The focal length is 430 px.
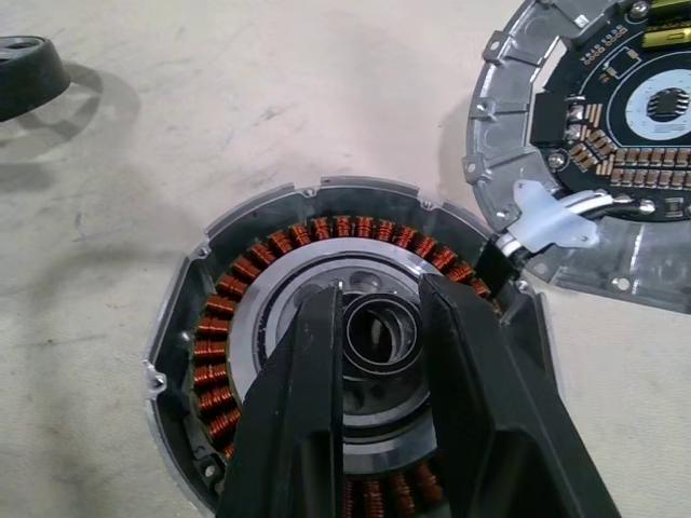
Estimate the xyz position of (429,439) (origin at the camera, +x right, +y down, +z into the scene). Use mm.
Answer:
(18, 37, 88)

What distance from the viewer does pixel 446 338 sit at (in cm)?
7.5

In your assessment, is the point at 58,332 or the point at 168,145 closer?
the point at 58,332

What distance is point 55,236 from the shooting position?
0.136 meters

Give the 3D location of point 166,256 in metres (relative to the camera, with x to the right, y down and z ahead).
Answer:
(-0.055, -0.001, 0.134)

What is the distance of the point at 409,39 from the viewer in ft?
0.679

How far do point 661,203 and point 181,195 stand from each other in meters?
0.137

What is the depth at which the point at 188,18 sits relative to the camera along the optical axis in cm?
21.3

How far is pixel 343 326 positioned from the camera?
0.093 m

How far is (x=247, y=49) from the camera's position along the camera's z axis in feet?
0.651

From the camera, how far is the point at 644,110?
96 mm

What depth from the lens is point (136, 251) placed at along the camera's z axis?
0.442 feet

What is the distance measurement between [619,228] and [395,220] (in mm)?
55

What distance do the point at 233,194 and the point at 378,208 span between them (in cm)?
5.6

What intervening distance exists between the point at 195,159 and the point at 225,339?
84 mm

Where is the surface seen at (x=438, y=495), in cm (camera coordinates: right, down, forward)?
(2.0, 4.7, 8.5)

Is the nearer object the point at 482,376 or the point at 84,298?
the point at 482,376

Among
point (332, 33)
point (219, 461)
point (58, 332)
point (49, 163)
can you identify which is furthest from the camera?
point (332, 33)

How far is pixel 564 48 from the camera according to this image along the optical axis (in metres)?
0.107

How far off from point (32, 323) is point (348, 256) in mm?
92

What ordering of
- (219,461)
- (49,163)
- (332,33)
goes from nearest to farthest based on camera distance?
(219,461) → (49,163) → (332,33)

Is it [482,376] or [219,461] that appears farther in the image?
[219,461]
